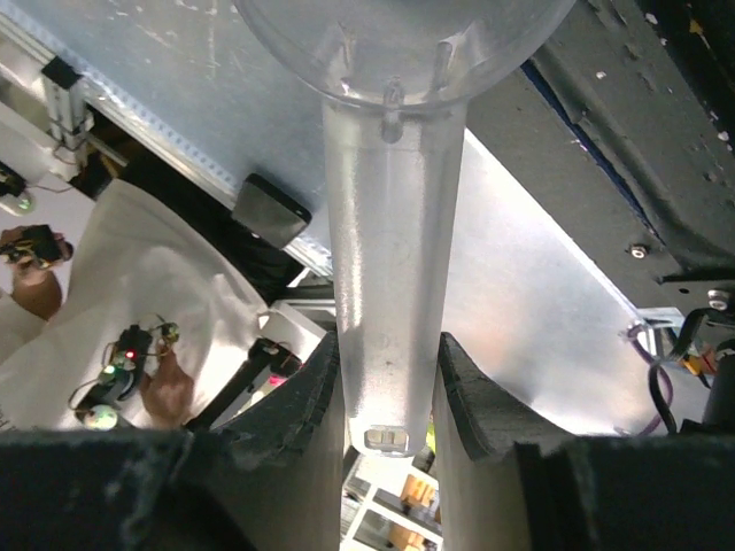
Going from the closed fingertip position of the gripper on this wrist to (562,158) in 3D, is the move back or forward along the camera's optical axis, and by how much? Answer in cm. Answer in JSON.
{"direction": "forward", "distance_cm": 12.3}

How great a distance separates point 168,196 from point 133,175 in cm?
8.3

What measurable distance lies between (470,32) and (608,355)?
1.522 feet

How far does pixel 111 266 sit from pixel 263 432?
92.9 cm

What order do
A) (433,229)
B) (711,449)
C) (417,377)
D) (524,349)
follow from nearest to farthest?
(711,449) → (433,229) → (417,377) → (524,349)

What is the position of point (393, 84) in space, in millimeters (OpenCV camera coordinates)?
(4, -28, 73)

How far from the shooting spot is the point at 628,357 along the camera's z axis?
0.444m

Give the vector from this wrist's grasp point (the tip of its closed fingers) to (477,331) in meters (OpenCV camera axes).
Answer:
(0.125, 0.049, 0.439)

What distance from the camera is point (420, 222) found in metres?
0.089

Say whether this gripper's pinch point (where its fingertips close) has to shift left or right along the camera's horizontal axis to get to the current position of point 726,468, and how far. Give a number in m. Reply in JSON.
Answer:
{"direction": "right", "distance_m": 0.017}

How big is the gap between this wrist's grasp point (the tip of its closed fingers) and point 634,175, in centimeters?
19.0

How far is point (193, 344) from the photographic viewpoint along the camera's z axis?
927 millimetres

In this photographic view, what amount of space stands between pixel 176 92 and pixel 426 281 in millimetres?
439

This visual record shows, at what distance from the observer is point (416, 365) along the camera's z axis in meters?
0.114

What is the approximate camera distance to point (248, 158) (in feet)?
1.644

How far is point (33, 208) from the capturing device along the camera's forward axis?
2.676ft

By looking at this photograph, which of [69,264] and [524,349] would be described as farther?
[69,264]

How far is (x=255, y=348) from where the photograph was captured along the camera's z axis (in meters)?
0.985

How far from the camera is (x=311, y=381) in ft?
0.325

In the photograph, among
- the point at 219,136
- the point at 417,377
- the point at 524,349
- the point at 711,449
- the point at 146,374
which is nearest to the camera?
the point at 711,449

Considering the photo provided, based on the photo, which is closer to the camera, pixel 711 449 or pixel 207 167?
pixel 711 449

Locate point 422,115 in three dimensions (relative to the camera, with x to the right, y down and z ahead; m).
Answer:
(0.008, -0.025, 0.076)

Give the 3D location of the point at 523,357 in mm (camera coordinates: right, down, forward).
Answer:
(188, 99, 587)

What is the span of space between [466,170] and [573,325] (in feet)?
0.677

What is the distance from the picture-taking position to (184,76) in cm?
42.3

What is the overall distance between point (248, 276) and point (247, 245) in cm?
6.2

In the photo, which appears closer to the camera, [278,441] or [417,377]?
[278,441]
